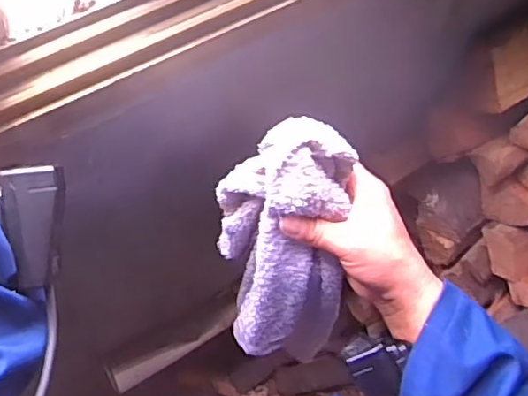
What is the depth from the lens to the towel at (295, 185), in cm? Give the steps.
Edge pixels: (294, 117), (264, 356)
Real size across the line of sight: about 18.6 cm
Size in the image = sqrt((294 - 264)^2 + (356 - 117)^2) = 241 px
Focal length: about 600 px
Depth = focal length * real size / size in the image = 600 * 18.6 / 241 = 46.3 cm
